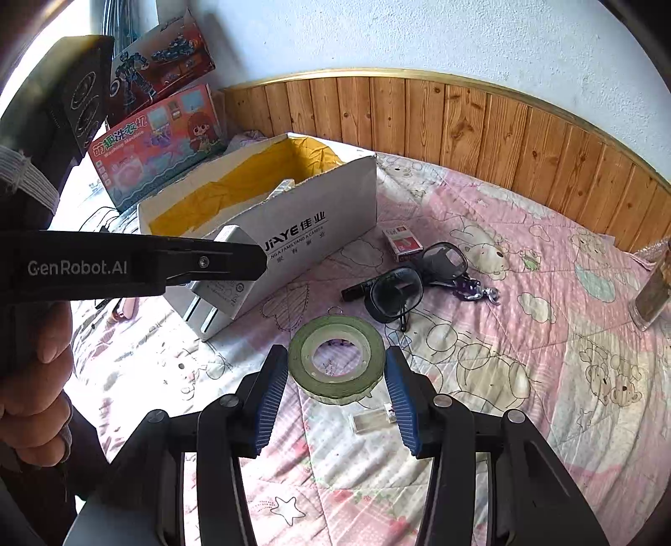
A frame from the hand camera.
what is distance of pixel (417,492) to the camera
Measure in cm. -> Close to 15.7 centimetres.
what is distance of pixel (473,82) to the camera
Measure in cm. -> Close to 34.3 centimetres.
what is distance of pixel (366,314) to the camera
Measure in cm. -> Close to 28.9 centimetres.
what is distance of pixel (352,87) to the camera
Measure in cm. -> Close to 49.9 centimetres.
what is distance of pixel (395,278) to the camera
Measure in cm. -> Close to 30.3 centimetres.
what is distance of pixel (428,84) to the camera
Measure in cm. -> Close to 40.2 centimetres.
